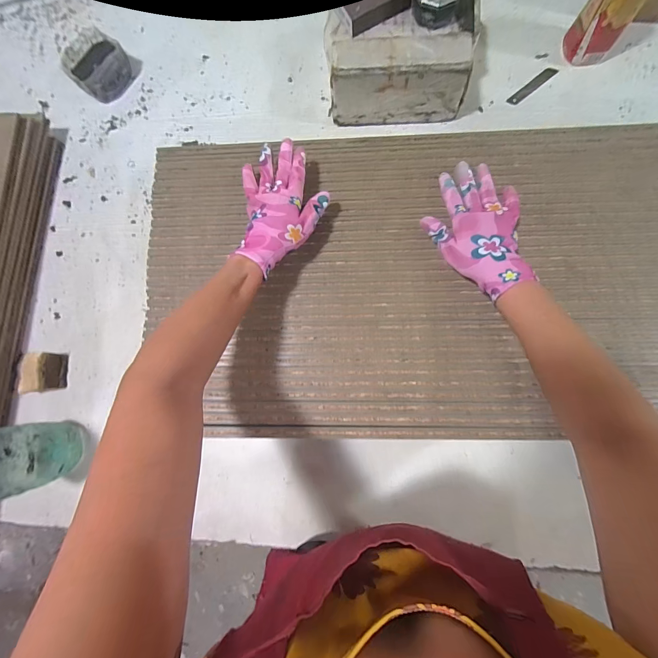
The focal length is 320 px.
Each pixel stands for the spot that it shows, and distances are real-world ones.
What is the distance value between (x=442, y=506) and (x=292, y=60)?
791 millimetres

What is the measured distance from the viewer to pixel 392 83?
47.9 centimetres

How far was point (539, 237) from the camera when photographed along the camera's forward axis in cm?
44.4

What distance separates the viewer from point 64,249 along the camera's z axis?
0.568 meters

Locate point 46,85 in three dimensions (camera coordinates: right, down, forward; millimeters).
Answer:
(-547, -473, 620)

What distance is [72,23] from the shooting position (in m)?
0.637

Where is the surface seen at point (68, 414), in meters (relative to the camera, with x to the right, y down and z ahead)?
(-0.441, 0.144, 0.542)

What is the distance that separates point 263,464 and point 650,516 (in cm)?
42.8

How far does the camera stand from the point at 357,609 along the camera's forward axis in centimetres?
23.0

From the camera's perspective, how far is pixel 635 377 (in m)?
0.411

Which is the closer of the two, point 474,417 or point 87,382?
point 474,417

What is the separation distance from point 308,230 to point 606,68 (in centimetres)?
60.4

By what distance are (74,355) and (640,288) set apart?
861mm

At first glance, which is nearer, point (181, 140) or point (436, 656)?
point (436, 656)

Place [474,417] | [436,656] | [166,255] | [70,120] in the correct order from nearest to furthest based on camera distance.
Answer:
1. [436,656]
2. [474,417]
3. [166,255]
4. [70,120]

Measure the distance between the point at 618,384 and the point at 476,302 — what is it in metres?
0.177

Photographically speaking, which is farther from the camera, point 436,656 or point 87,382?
point 87,382

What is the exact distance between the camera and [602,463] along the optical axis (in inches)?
11.21

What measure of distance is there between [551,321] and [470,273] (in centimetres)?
10.6

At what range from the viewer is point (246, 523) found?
48.4 cm

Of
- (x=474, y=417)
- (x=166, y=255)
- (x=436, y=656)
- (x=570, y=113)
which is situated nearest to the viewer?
(x=436, y=656)

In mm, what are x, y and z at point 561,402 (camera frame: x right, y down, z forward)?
(241, 76, 332)

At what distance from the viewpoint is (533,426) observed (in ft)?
1.355
